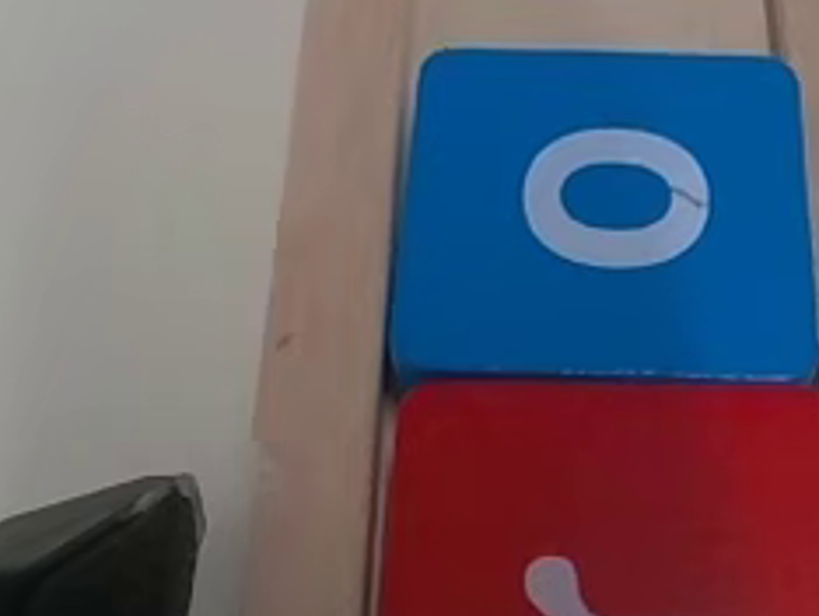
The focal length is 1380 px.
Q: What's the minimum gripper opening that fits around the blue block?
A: 1.1 inches.
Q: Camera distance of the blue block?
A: 3.8 inches.
